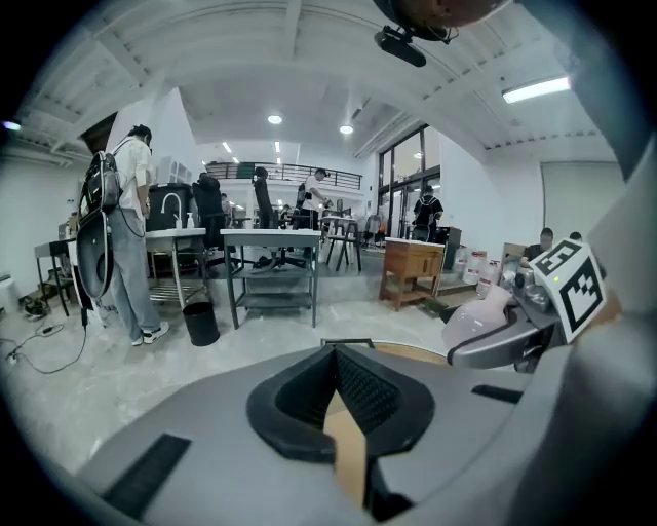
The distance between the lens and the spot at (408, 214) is 4793 mm.
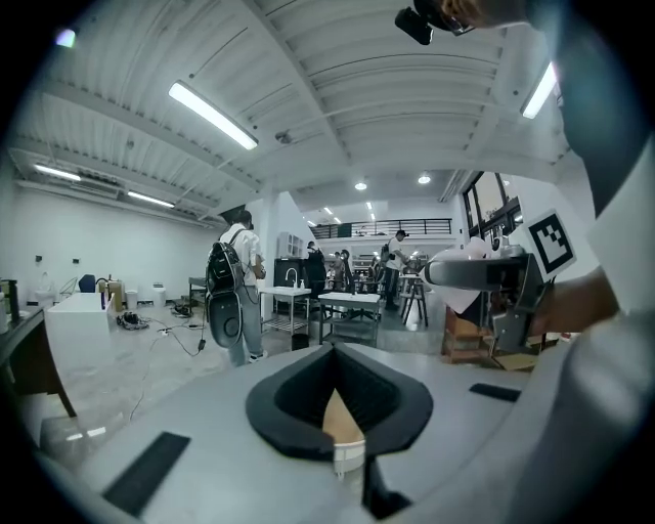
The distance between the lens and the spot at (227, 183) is 2741 mm.
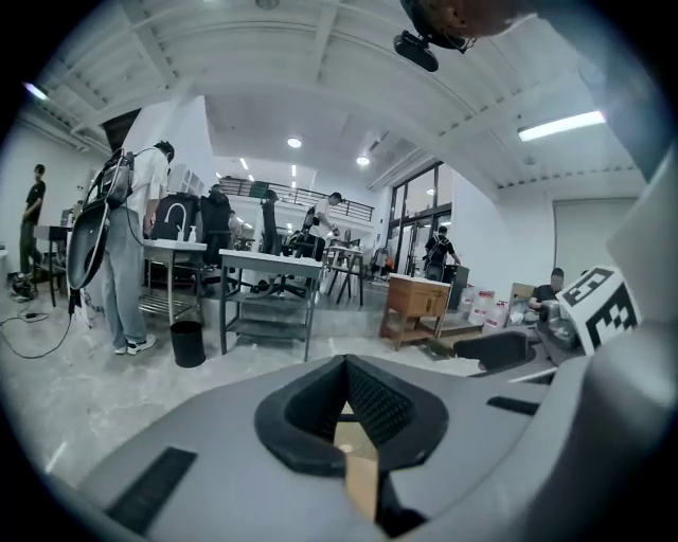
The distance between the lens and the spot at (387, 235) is 6550 mm.
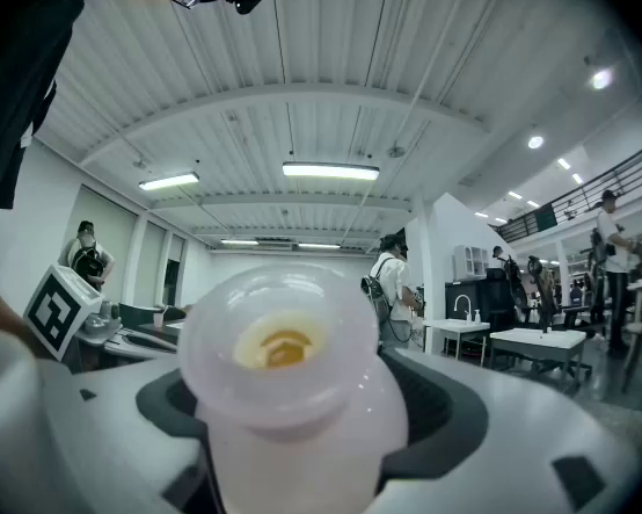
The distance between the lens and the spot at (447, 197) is 3679 mm.
